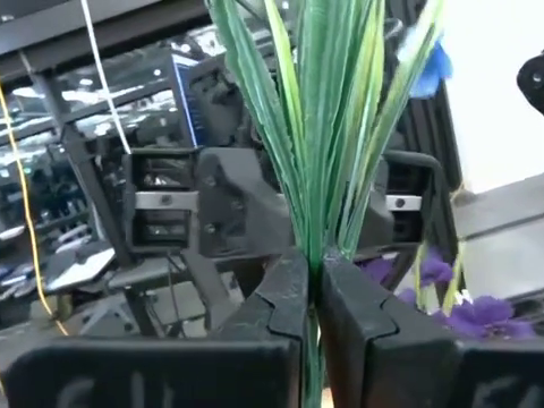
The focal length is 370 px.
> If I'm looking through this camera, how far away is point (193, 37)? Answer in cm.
around 303.8 centimeters
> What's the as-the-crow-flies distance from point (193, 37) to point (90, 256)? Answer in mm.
around 1950 millimeters
